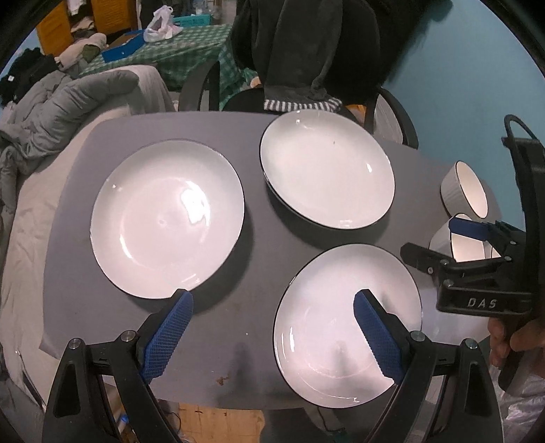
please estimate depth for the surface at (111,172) 0.221 m
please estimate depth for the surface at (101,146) 0.231 m
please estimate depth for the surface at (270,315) 0.197 m
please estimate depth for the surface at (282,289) 0.208 m
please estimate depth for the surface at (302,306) 0.182 m
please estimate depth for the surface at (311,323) 0.184 m
